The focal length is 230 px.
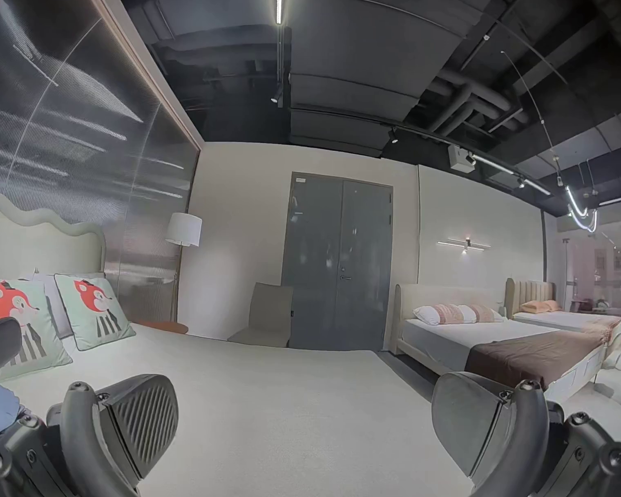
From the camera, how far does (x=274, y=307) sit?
1.99 meters

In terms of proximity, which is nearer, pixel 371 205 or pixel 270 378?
pixel 270 378

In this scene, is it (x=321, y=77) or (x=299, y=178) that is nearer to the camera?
(x=321, y=77)

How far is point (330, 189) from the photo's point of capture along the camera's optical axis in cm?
309.0

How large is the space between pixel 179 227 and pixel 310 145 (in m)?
2.08

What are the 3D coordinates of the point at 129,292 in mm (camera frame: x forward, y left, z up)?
(1690, 1667, -383)

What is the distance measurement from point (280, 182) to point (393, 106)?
5.620ft

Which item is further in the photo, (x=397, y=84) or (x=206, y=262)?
(x=206, y=262)

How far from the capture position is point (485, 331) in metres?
1.89

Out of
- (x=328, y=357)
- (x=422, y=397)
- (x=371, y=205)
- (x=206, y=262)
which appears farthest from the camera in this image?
(x=371, y=205)

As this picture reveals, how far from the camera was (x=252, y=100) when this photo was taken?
3163 mm

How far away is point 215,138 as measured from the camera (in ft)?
9.98

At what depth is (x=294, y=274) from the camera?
2.91 meters

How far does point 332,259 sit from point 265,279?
892 mm

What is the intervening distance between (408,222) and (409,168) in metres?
0.89

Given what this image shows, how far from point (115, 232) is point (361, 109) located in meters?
2.71

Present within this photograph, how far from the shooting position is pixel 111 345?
788mm

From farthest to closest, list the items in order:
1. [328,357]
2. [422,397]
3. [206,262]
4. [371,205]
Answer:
[371,205] → [206,262] → [328,357] → [422,397]

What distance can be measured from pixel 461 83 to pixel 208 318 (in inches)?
176.83

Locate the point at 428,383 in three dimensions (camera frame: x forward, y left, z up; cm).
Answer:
(185.5, -118.7, -131.7)

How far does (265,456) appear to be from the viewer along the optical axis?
39.0 centimetres

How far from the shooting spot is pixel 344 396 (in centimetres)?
74.8

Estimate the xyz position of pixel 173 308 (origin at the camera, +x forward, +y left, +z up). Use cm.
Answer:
(252.3, 173.1, -73.2)
